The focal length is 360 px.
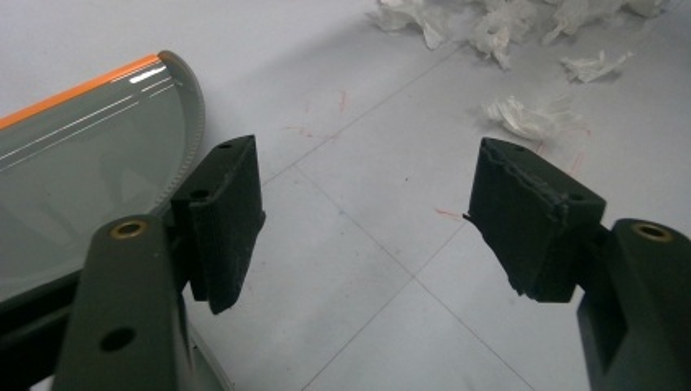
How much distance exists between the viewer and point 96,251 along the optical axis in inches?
2.77

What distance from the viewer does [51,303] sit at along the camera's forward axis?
0.218 ft

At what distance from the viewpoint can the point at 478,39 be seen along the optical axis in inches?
10.32

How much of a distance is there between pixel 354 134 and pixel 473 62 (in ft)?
0.38

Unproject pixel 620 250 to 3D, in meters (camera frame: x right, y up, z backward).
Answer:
(0.052, -0.010, -0.066)

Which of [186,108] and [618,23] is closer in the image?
[186,108]

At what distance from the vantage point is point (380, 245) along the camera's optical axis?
0.602 ft

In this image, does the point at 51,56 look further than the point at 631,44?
No

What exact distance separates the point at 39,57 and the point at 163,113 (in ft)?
0.37

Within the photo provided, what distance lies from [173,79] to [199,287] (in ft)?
0.66

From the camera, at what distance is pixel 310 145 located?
0.22 m

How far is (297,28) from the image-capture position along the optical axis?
27.8 centimetres

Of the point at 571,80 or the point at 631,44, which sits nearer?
the point at 571,80

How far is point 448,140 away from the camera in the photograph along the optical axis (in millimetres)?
222

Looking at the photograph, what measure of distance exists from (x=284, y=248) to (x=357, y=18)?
205mm

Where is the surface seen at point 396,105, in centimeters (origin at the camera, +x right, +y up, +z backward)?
(3.4, 6.1, -23.7)

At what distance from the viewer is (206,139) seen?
0.22 metres

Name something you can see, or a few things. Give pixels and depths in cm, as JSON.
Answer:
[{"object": "scraps", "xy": [522, 118], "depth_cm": 23.1}, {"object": "dustpan", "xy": [74, 163], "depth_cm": 20.3}]
